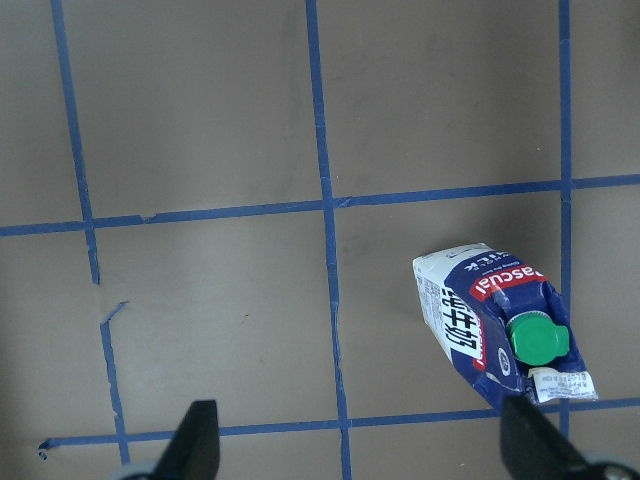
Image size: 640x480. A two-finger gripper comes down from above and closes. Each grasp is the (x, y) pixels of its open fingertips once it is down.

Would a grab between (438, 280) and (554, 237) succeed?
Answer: No

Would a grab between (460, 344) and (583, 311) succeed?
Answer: Yes

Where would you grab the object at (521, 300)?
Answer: [[465, 393], [595, 363]]

